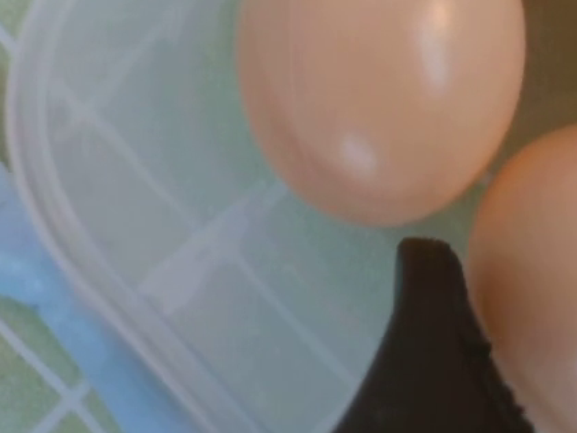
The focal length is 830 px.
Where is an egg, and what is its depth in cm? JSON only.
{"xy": [380, 29], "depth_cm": 11.6}
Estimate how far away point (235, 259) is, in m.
0.172
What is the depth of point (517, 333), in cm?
11.6
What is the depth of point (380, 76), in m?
0.117
